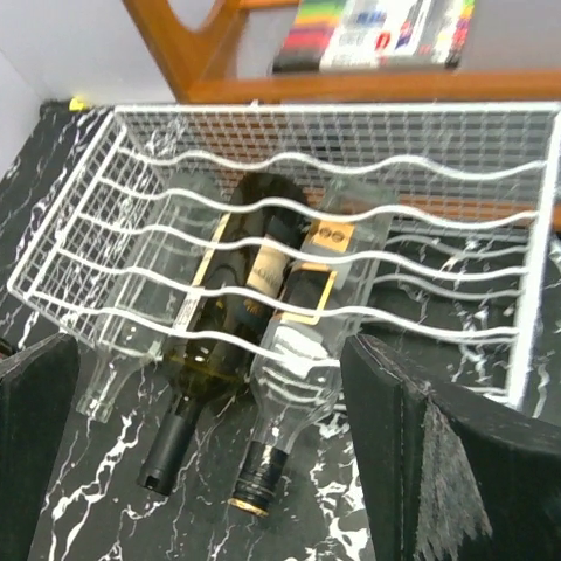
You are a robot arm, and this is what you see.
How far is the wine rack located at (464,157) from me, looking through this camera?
about 14.2 in

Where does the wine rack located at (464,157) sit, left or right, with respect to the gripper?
right

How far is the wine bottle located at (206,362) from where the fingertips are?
about 10.4 in

